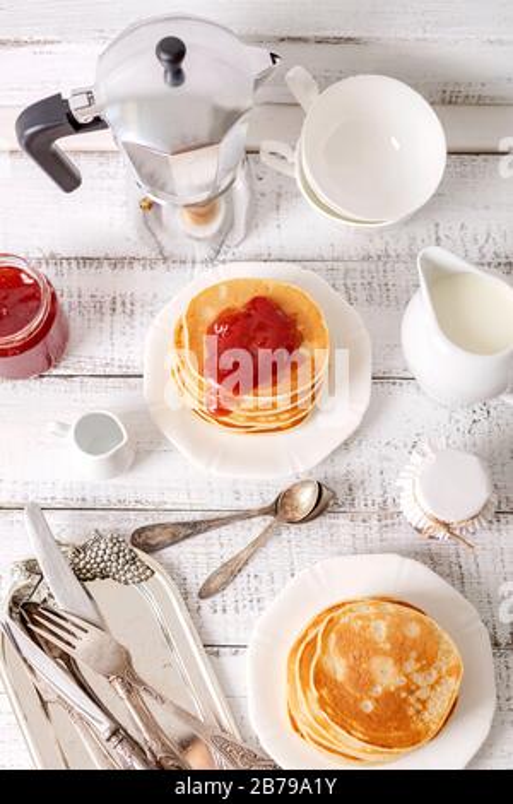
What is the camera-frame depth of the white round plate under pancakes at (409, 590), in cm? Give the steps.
Edge pixels: (246, 661), (494, 661)
Physical size parallel to the image plane ≈ 20.6 cm
Apparent size = 494 − 246 = 248 px
Focal length ≈ 1670 px
Distance = focal length × physical size ÷ apparent size = 1670 × 20.6 ÷ 248 = 138.7 cm
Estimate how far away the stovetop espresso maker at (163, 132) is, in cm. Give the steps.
Edge pixels: (14, 127), (237, 206)
Physical size parallel to the image plane ≈ 18.1 cm
Apparent size = √((237 − 14)² + (206 − 127)²) = 237 px
Distance = focal length × physical size ÷ apparent size = 1670 × 18.1 ÷ 237 = 127.5 cm
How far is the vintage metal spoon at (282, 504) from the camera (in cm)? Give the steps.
Edge pixels: (135, 548), (332, 493)
Physical size parallel to the image plane ≈ 17.3 cm
Apparent size = √((332 − 135)² + (548 − 493)²) = 205 px
Distance = focal length × physical size ÷ apparent size = 1670 × 17.3 ÷ 205 = 140.9 cm
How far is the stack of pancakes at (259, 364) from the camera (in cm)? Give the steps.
Edge pixels: (171, 358), (328, 357)
Physical size parallel to the image plane ≈ 13.3 cm
Apparent size = √((328 − 171)² + (358 − 357)²) = 157 px
Distance = focal length × physical size ÷ apparent size = 1670 × 13.3 ÷ 157 = 141.5 cm
